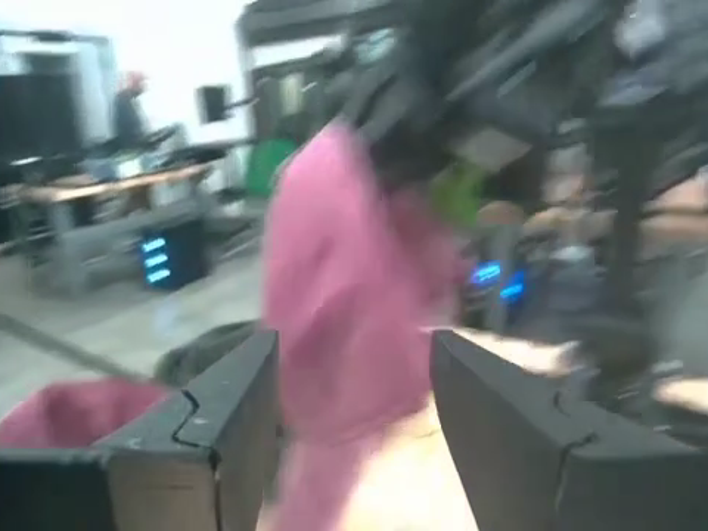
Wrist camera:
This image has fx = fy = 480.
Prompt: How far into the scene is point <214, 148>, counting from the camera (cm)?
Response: The distance between the lens and point <214, 148> is 428.3 cm.

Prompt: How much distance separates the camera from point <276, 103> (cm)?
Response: The depth of point <276, 103> is 457.2 cm.

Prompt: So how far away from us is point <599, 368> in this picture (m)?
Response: The camera is separated from point <599, 368> by 0.659 m.

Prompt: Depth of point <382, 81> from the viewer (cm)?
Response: Seen from the camera, point <382, 81> lies at a depth of 26.6 cm.

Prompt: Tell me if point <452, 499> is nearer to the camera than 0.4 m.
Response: No

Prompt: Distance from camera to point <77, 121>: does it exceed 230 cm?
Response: Yes

